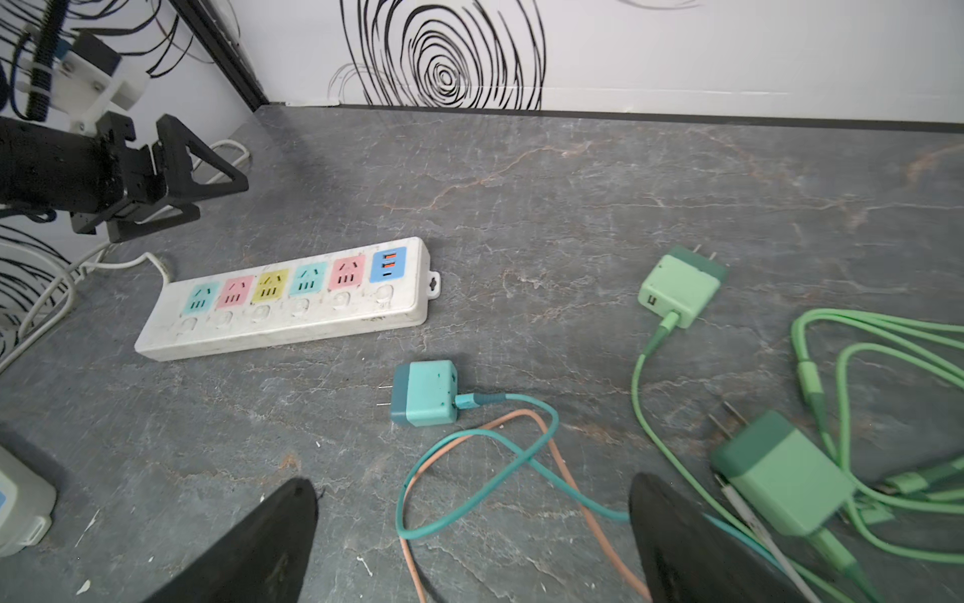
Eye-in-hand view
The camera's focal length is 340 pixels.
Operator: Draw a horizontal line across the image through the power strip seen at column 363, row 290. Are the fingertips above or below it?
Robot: Below.
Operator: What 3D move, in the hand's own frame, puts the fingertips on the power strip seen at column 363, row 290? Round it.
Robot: 10cm to the left, 4cm down, 21cm forward.
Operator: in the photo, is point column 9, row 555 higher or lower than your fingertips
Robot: Lower.
